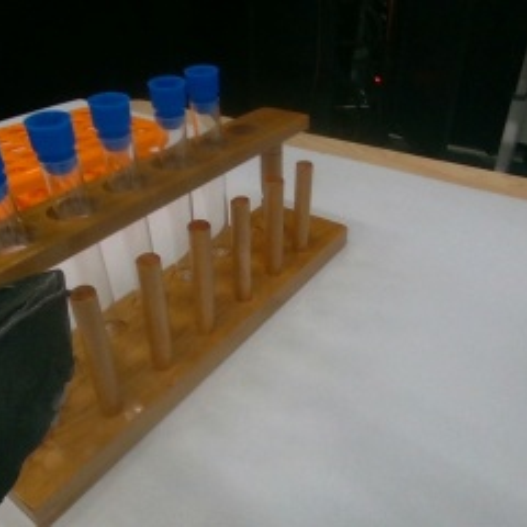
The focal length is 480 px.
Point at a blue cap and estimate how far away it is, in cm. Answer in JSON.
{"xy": [49, 126], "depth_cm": 17.2}
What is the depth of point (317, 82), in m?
1.582
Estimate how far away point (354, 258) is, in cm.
31.5
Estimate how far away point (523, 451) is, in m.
0.191
